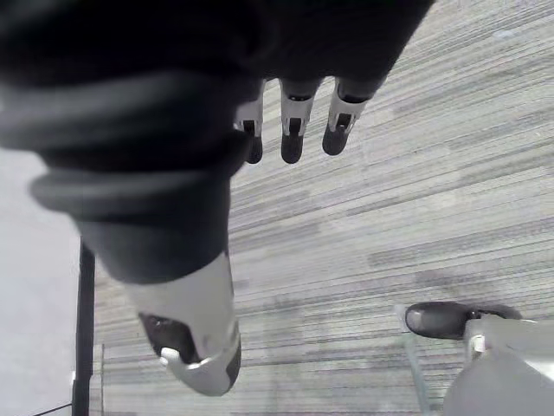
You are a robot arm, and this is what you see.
How far away from the viewer does pixel (x=46, y=144) sit?
4.1 cm
ok so pixel (x=481, y=244) and pixel (x=281, y=222), which one is further away from the camera in this shot
Pixel (x=281, y=222)
Work out how far pixel (x=181, y=368) is from pixel (x=466, y=184).
65.2 cm
